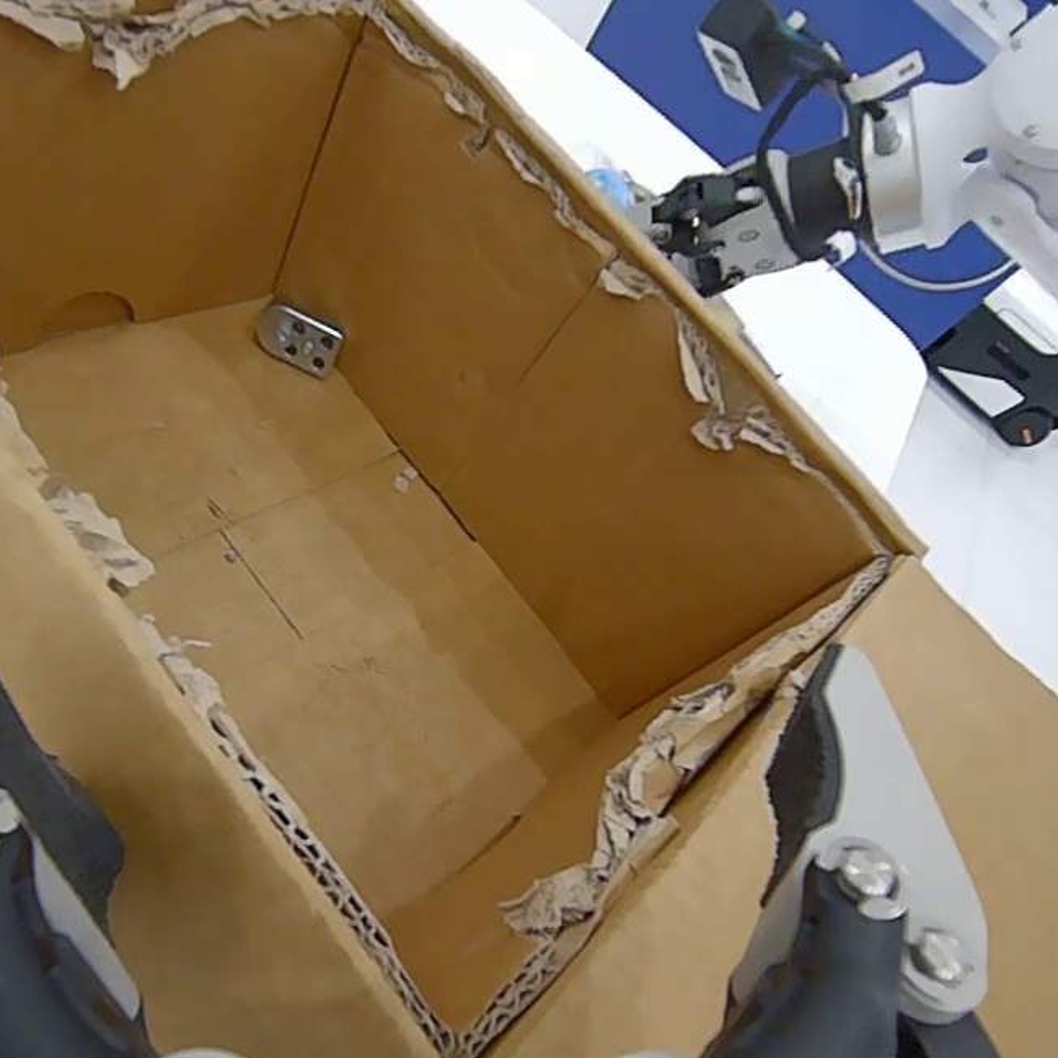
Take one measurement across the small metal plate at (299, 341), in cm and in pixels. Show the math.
True size ≈ 4.6 cm
Opposite edges: (258, 321), (338, 358)
Apparent size = sqrt((338 - 258)^2 + (358 - 321)^2) = 88 px
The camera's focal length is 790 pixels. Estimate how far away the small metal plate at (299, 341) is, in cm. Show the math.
Depth = focal length * true size / apparent size = 790 * 4.6 / 88 = 41.3 cm
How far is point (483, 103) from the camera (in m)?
0.320
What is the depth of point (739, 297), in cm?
65.6
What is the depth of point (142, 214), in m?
0.333
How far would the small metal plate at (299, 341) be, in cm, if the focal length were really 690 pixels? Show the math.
Depth = focal length * true size / apparent size = 690 * 4.6 / 88 = 36.1 cm
